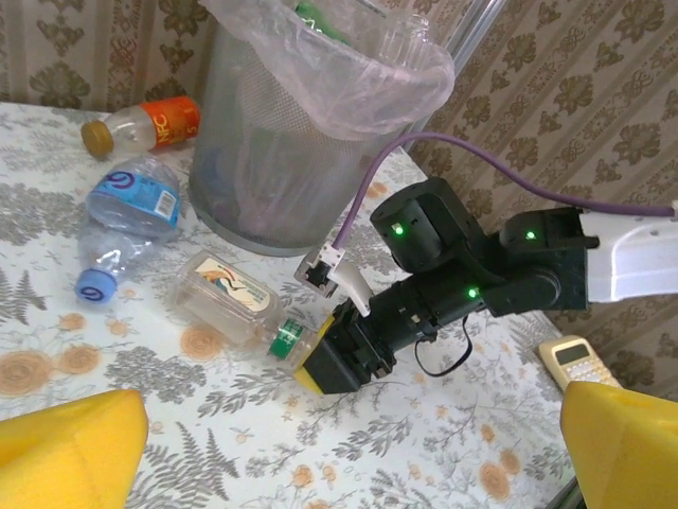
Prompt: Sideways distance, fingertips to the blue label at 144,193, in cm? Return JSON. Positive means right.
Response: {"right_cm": -22.2}

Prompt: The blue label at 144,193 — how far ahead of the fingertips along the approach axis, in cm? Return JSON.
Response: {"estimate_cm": 36.8}

